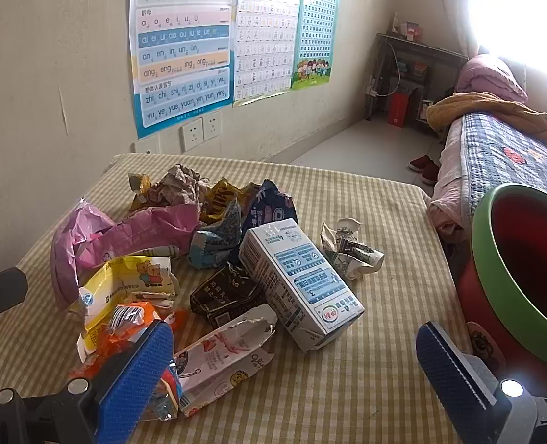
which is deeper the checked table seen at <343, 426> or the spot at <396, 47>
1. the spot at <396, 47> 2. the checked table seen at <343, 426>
1
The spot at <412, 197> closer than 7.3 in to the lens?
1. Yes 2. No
2
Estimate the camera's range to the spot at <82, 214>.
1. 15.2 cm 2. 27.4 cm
2
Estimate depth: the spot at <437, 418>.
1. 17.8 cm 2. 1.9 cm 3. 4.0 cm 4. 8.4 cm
1
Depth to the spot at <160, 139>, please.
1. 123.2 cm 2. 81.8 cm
2
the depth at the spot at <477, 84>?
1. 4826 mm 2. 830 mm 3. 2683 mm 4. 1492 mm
4
